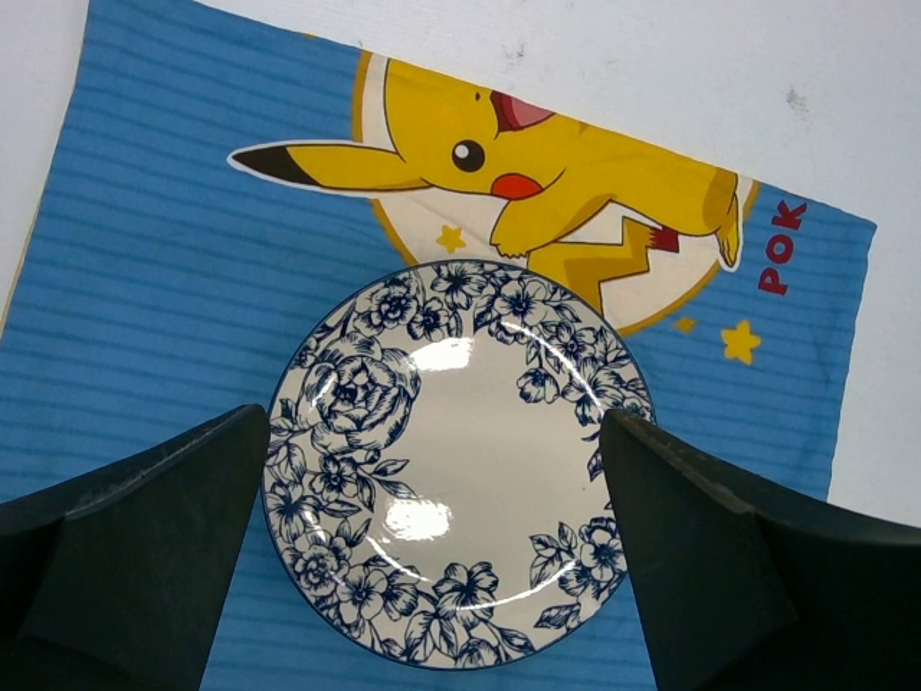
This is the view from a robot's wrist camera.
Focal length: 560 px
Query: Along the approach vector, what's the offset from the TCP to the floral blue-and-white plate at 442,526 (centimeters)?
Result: 4.0 centimeters
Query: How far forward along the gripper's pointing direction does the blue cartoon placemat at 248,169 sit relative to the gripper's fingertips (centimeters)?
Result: 18.5 centimeters
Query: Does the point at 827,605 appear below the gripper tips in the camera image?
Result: yes
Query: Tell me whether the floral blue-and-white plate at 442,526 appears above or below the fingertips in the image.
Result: below
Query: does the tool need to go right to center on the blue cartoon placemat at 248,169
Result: no
